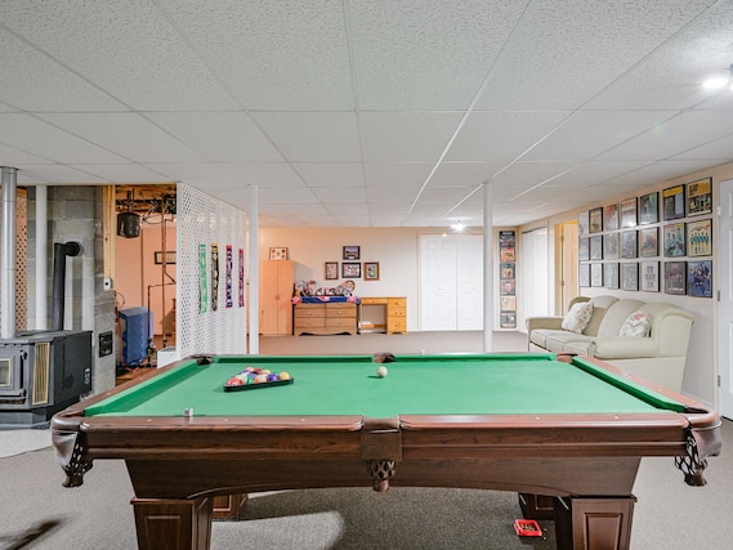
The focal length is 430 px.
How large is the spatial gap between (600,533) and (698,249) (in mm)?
3670

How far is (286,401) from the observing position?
1956 mm

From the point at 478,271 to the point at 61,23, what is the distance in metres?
8.85

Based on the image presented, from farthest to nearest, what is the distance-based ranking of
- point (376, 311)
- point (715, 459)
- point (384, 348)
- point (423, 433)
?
1. point (376, 311)
2. point (384, 348)
3. point (715, 459)
4. point (423, 433)

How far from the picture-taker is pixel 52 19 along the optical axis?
1.70 meters

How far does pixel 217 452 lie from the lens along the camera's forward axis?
1595 millimetres

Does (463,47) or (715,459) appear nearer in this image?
(463,47)

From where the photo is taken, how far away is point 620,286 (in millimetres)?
5505

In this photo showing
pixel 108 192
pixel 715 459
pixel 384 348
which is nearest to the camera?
pixel 715 459

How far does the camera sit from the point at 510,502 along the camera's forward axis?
8.43 feet

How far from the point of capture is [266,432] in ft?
5.19

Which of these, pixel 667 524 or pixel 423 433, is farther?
pixel 667 524

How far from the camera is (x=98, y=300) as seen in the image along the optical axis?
4.91 m

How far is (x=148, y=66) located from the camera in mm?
2067

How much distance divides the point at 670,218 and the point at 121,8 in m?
5.12

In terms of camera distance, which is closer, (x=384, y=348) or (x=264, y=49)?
(x=264, y=49)

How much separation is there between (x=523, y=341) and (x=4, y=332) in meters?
7.49

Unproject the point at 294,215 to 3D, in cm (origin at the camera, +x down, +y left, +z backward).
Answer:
(-99, 119, -724)

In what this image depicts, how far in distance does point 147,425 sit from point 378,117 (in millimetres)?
2086

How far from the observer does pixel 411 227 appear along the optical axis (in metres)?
9.57

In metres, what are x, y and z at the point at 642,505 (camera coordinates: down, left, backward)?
(1.37, -1.64, -2.48)

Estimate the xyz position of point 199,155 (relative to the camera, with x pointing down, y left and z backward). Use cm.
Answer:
(-99, 137, -361)

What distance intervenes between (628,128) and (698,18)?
4.48 ft
